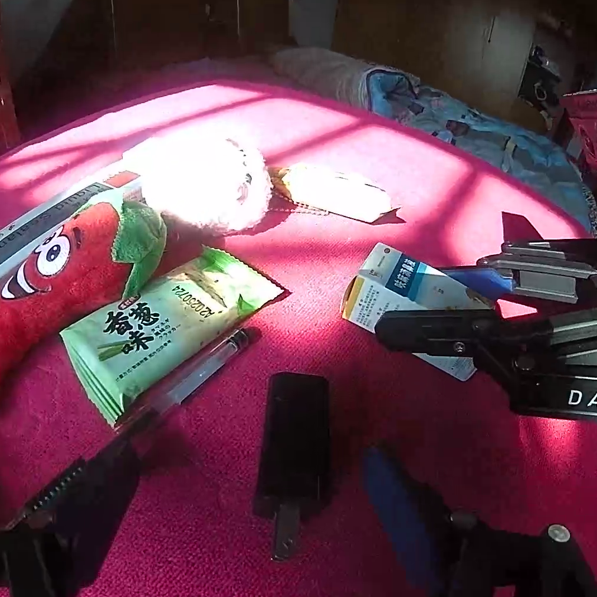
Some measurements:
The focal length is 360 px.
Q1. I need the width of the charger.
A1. 0.9 in

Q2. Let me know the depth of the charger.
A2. 4.3 in

